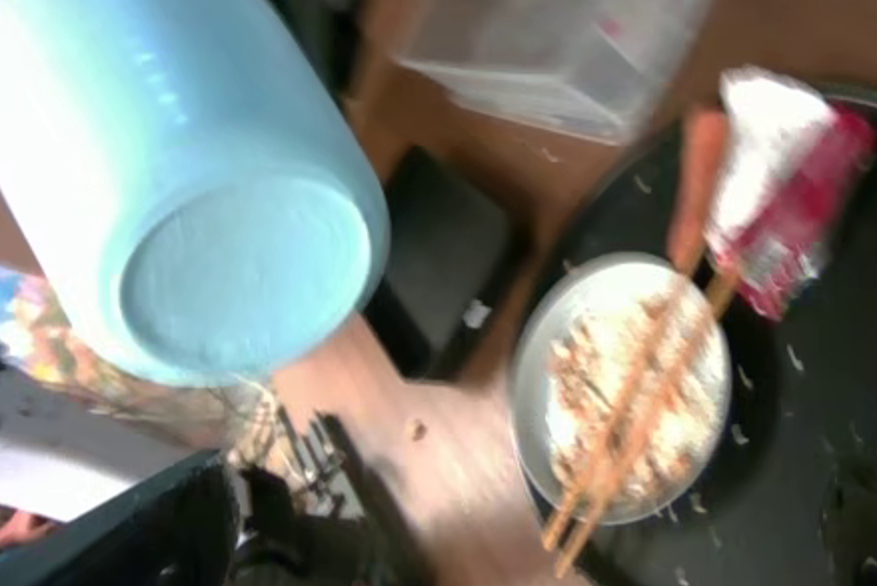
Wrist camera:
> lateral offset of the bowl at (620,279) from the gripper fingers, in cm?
Maybe 7.5 cm right.
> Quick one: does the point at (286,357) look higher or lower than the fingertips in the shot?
In the shot, the point at (286,357) appears higher than the fingertips.
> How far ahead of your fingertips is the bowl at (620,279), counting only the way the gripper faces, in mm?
Close to 378 mm.
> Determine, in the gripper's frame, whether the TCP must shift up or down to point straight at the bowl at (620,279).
It's down.
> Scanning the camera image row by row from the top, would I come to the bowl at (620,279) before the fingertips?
Yes.
